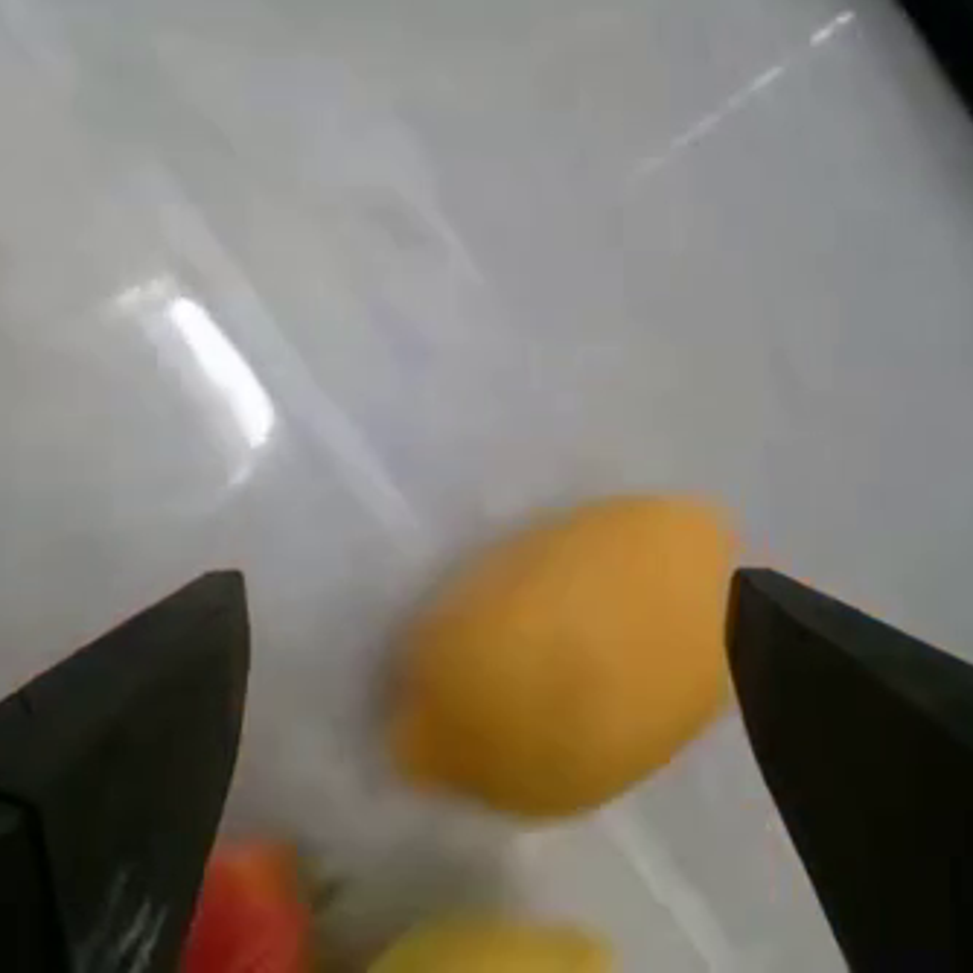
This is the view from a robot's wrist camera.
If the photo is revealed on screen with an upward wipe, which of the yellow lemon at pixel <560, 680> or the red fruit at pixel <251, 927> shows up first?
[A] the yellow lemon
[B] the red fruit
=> B
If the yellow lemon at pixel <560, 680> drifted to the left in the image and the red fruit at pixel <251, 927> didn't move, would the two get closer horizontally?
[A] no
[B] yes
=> B
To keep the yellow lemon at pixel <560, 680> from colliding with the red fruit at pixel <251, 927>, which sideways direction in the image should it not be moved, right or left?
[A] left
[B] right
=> A
